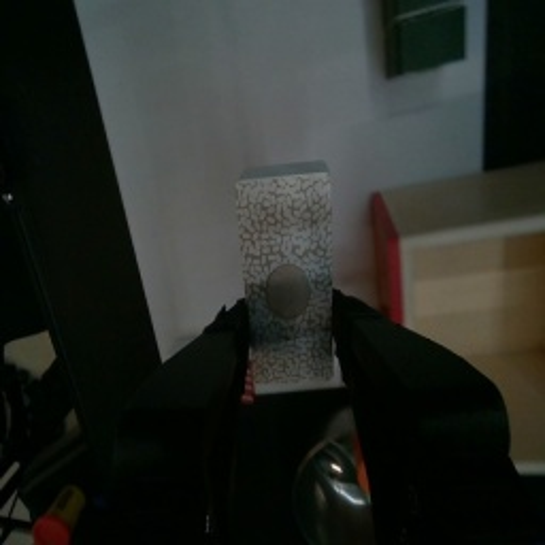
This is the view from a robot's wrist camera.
### What depth does the camera see point (122, 397) at, in centimeters?
It's 33.4 cm away.

### How far does the rice @ (284, 256) lie from the point of view of this shot, in centimeters?
The depth is 12.7 cm.

### Of the two, point (420, 384) and point (284, 239), which one is farther back?
Point (284, 239), it's more distant.

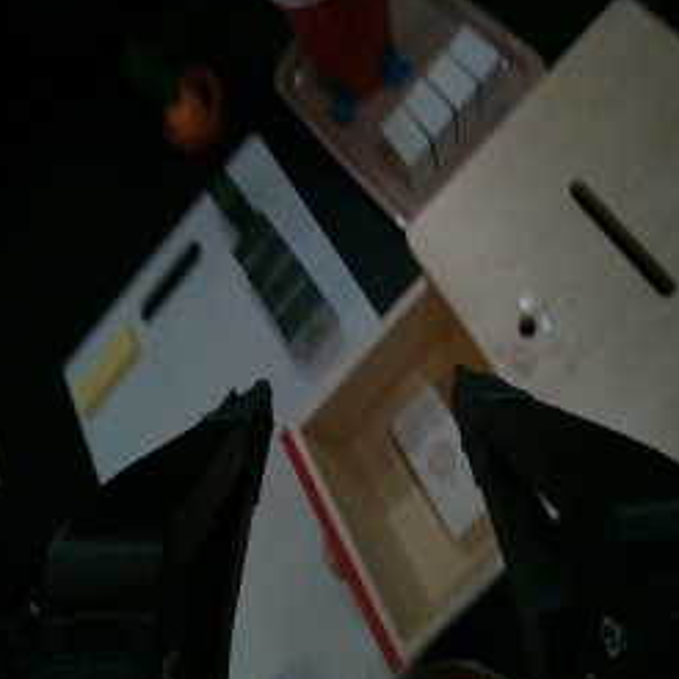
### What depth does the camera see point (583, 523) at, in centimeters?
It's 8.0 cm away.

### How far does point (652, 597) lie from the point of view of this shot, in centimeters?
The depth is 6.9 cm.

### Of the two, point (73, 608) and point (514, 564), which one is farther back?
Point (514, 564), it's more distant.

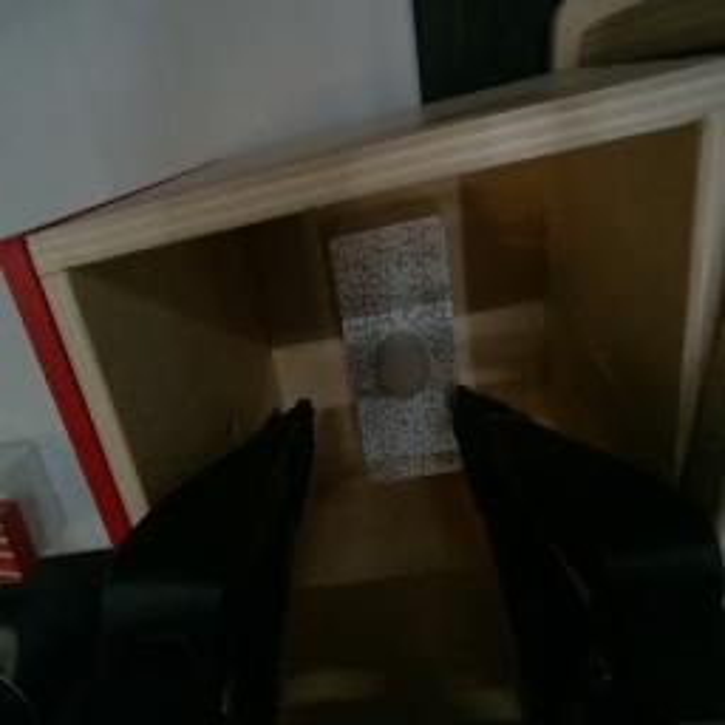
### What depth does the camera see point (188, 618) at, in centimeters?
It's 7.0 cm away.

### How far does point (647, 658) lie from the point of view of this shot, in centimeters?
The depth is 6.6 cm.

